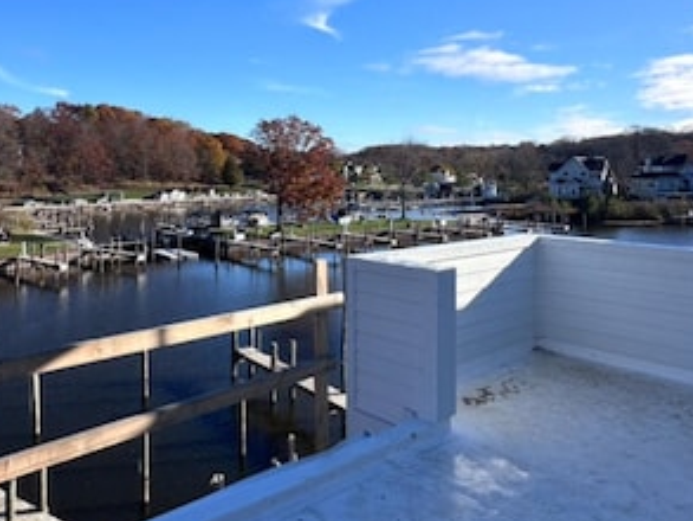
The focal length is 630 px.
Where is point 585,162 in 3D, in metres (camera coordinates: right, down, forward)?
(18.44, -8.26, 54.24)

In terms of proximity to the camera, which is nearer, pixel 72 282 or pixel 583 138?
pixel 72 282

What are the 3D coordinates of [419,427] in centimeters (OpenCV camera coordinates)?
(31, 77, 328)

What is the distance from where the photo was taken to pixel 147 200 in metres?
53.7

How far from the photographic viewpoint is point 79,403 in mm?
11989

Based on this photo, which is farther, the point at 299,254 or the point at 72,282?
the point at 299,254

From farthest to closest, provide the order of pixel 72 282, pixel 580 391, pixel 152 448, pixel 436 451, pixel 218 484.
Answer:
pixel 72 282, pixel 152 448, pixel 218 484, pixel 580 391, pixel 436 451

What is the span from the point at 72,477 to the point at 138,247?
21499 mm

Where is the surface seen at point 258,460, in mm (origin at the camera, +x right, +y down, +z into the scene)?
(-1537, 3223, 10878)

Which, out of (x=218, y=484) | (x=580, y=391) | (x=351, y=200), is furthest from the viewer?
(x=351, y=200)

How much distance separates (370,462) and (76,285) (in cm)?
2311

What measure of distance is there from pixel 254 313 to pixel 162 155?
62.9m

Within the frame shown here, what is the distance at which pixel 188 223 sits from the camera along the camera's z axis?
1624 inches

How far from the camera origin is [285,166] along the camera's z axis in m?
36.7

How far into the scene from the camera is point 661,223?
47099 mm

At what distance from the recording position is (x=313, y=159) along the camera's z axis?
3691 centimetres

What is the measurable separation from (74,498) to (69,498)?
7 centimetres

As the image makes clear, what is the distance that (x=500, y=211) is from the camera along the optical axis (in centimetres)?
4825

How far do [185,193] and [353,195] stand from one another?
53.4 ft

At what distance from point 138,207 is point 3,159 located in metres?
11.7

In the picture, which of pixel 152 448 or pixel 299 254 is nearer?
pixel 152 448

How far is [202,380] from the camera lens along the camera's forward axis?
13508 millimetres

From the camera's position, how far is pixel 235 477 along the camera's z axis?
1040cm
